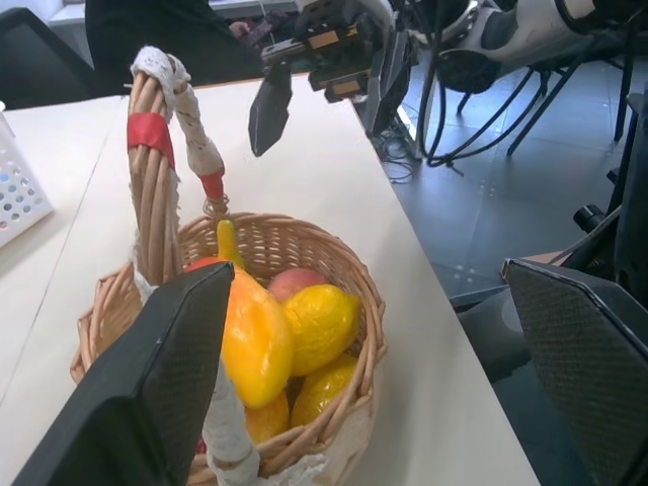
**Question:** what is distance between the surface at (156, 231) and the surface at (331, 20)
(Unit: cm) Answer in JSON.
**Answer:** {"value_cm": 18}

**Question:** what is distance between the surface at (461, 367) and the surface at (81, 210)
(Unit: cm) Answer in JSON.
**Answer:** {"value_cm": 48}

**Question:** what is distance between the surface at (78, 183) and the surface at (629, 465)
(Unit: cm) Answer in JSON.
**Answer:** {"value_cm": 63}

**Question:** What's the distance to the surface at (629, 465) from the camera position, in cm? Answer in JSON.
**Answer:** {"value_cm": 6}

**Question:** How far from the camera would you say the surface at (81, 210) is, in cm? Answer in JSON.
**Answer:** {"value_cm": 51}

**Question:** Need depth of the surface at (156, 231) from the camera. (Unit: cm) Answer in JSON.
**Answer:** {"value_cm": 13}

